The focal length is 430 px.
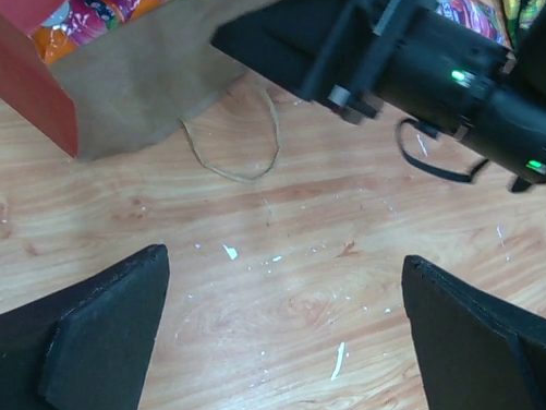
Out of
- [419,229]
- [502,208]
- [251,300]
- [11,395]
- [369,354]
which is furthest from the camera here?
[502,208]

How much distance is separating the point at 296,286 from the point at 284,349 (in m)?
0.054

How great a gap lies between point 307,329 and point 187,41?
0.889 ft

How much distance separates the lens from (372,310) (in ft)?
1.315

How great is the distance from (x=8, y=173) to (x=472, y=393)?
31.7 cm

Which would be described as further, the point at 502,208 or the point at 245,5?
the point at 502,208

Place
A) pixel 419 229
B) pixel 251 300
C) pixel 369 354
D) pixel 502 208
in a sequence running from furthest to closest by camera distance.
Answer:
pixel 502 208
pixel 419 229
pixel 369 354
pixel 251 300

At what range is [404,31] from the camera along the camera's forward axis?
22.6 cm

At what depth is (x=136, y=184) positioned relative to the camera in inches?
13.20

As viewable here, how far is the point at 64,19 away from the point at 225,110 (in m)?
0.139

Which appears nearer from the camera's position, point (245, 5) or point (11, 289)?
point (11, 289)

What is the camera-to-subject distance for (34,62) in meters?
0.189

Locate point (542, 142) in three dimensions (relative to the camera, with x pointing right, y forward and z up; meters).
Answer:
(0.136, 0.210, 0.032)

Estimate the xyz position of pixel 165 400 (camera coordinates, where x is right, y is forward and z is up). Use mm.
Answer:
(-79, 313, -144)

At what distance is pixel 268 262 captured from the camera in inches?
14.47

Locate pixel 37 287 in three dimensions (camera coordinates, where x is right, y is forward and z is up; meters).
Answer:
(-0.162, 0.295, -0.057)

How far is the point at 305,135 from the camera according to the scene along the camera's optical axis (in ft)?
1.341

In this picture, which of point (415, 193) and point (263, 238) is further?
point (415, 193)

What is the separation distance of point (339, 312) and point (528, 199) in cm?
31.8

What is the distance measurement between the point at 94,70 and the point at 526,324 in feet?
1.112

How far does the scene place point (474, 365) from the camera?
8.9cm

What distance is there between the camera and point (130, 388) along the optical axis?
0.117m

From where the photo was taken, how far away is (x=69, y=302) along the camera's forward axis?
9.4 cm
